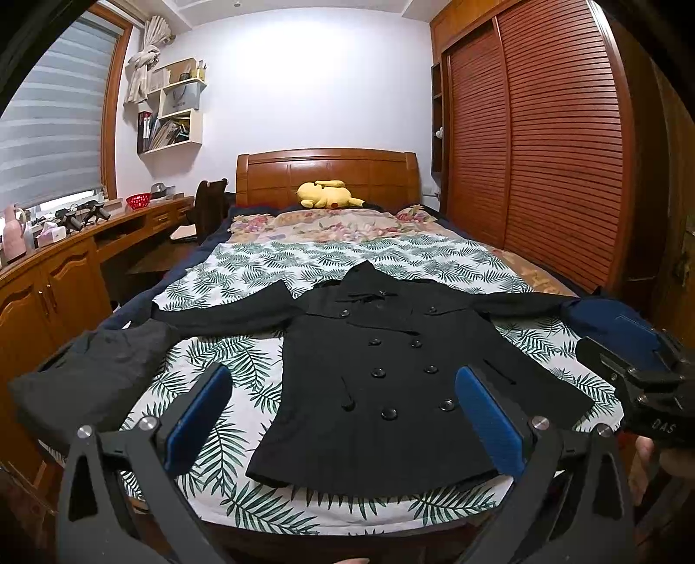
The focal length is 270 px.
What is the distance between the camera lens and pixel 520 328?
1.804ft

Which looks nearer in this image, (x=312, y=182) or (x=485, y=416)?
(x=485, y=416)

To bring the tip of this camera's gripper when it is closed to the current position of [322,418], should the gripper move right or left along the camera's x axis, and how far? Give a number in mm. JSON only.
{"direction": "left", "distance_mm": 31}

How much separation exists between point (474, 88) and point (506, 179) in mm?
681

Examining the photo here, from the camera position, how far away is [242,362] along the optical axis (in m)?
0.454

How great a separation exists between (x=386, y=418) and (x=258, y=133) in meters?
2.191

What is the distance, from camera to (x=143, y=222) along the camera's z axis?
1265mm

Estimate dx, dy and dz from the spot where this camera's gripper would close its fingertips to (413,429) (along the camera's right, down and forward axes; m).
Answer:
(0.088, 0.150, 0.175)

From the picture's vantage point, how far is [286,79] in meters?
1.641

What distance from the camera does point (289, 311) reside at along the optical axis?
0.569 meters

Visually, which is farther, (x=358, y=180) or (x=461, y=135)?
(x=358, y=180)

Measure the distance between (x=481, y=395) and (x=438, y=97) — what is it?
7.896 ft

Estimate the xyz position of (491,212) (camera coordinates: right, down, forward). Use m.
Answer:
(0.790, -0.410, 1.249)

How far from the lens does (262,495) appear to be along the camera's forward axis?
0.701ft

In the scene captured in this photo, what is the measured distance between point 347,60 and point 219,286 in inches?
83.87

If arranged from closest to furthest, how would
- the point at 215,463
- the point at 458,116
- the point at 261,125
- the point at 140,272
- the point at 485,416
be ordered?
the point at 485,416 → the point at 215,463 → the point at 140,272 → the point at 458,116 → the point at 261,125

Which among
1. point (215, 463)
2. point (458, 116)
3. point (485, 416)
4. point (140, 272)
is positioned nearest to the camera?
point (485, 416)

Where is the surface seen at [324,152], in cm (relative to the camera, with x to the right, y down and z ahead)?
(-17.1, -107.4, 190.1)

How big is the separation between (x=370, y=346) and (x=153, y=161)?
2.428m

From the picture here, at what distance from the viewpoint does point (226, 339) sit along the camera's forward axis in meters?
0.510

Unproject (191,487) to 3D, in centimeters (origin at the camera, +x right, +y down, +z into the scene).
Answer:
(-17.8, 23.0, 20.3)

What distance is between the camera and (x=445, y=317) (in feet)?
1.945

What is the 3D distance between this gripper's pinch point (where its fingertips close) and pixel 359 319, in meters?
0.463

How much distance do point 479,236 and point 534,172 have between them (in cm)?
56.6

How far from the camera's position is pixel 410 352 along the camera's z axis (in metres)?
0.481

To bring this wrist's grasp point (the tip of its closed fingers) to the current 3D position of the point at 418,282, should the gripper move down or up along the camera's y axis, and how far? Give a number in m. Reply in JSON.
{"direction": "up", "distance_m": 0.052}

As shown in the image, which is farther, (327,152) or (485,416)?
(327,152)
